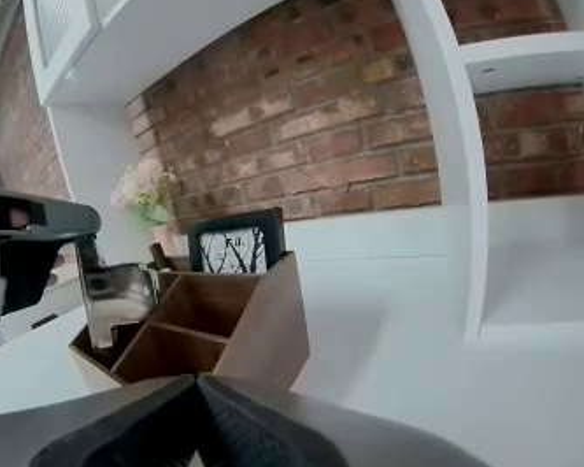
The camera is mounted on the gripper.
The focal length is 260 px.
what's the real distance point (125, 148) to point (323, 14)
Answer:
23.1 inches
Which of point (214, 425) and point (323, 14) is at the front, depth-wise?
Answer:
point (214, 425)
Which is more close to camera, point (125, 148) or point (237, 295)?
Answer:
point (237, 295)
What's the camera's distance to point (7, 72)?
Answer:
39.8 inches
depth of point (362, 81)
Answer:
19.6 inches
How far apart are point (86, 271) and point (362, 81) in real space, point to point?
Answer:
21.8 inches
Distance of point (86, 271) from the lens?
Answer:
7.2 inches
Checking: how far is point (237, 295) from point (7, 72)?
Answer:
94.6 inches
